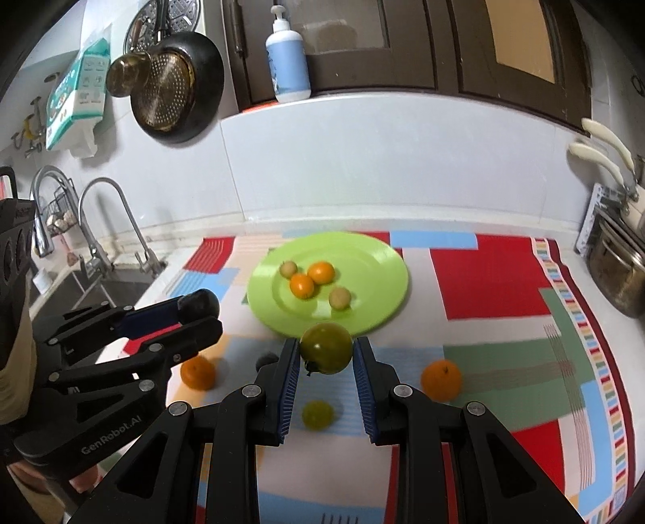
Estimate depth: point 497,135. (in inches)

10.9

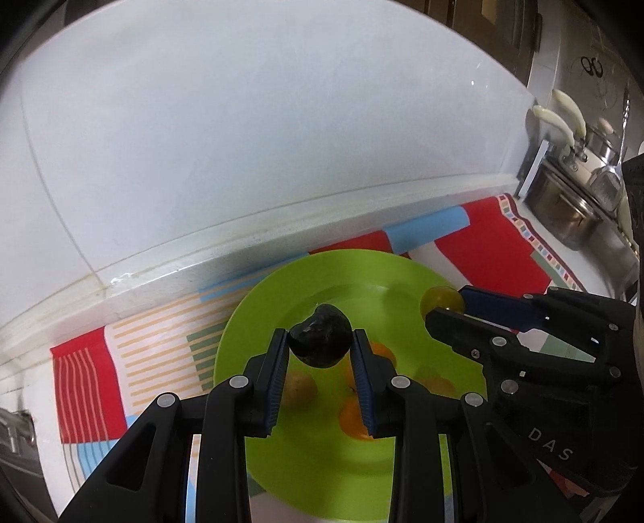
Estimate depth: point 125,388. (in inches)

5.4

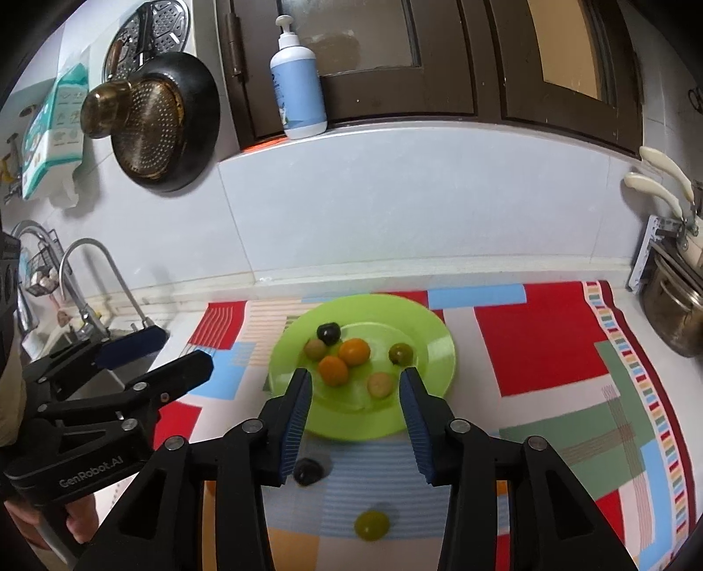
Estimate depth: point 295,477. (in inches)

7.9

